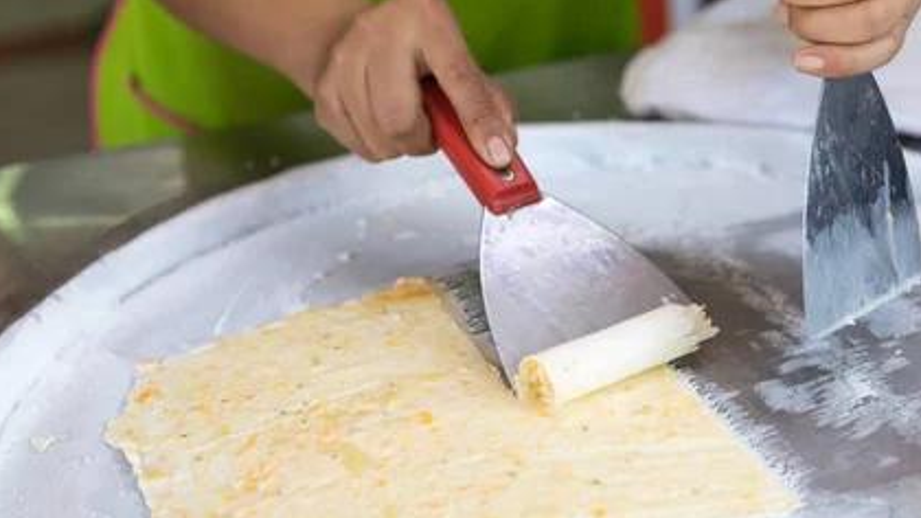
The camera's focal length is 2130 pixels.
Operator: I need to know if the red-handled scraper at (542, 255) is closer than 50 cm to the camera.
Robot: no
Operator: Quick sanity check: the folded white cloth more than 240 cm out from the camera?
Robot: no
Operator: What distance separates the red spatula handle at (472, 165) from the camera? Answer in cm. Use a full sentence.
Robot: The distance between the lens and the red spatula handle at (472, 165) is 106.8 cm.
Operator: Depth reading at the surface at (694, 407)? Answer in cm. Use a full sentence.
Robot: In this image, the depth of the surface at (694, 407) is roughly 101.7 cm.
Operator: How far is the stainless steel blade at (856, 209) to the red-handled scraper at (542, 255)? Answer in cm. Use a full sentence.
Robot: From the stainless steel blade at (856, 209) to the red-handled scraper at (542, 255) it is 15.9 cm.
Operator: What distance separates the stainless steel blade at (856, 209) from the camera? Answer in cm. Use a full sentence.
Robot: Relative to the camera, the stainless steel blade at (856, 209) sits at a depth of 106.3 cm.
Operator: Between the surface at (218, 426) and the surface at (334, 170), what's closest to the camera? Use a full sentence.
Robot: Comparing how far the surface at (218, 426) and the surface at (334, 170) are from the camera, the nearer is the surface at (218, 426).
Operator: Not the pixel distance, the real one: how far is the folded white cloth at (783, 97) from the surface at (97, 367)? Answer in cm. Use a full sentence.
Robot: The 3D distance between the folded white cloth at (783, 97) and the surface at (97, 367) comes to 42.8 cm.
